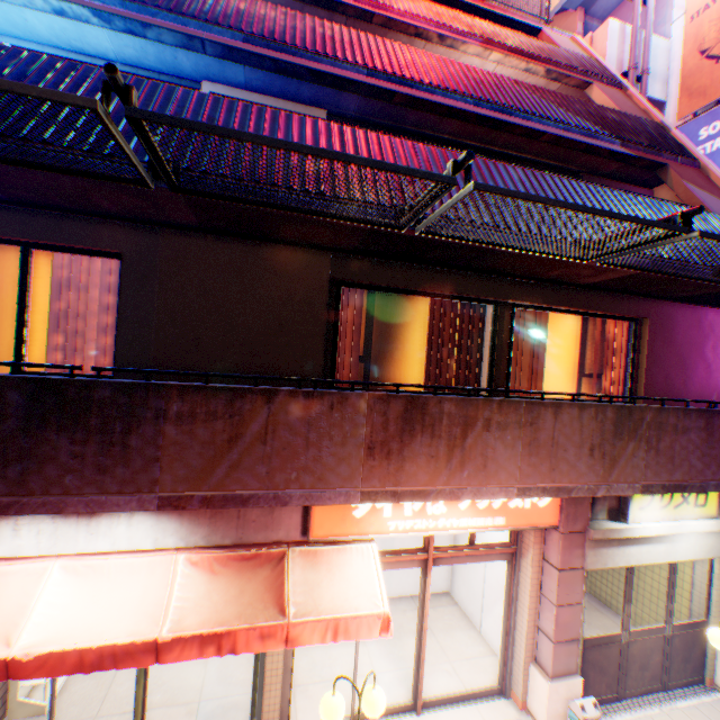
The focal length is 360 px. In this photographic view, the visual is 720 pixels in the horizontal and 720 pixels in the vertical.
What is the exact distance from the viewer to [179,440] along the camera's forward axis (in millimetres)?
3465

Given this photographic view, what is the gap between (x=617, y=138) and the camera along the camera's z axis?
742cm

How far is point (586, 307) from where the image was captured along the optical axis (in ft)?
20.5

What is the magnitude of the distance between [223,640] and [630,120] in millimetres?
12399

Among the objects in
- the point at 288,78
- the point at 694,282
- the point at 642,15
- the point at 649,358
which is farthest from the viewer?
the point at 642,15

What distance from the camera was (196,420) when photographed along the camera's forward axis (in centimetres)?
350

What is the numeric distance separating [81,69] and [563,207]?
5.30m

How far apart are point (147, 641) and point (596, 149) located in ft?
34.4

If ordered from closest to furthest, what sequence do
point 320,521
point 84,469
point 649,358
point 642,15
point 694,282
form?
point 84,469 < point 320,521 < point 694,282 < point 649,358 < point 642,15

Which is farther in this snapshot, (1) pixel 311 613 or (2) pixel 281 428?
(1) pixel 311 613

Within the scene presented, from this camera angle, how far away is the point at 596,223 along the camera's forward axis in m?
5.16

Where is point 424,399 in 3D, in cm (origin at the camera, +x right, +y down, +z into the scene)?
(74, 45, 409)

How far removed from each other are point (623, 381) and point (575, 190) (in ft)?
13.4

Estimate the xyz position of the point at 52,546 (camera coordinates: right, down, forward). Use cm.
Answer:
(-355, 215, 416)

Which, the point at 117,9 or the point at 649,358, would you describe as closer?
the point at 117,9

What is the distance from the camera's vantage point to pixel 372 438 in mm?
3951

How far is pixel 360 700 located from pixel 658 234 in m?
5.69

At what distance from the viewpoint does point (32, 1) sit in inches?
191

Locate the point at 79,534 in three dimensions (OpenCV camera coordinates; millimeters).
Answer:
(-3292, 2052, 4223)

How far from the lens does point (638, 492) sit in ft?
16.3

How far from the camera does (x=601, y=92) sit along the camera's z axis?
9227 millimetres

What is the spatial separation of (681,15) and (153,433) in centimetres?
1978

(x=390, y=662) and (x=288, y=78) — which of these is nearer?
(x=288, y=78)
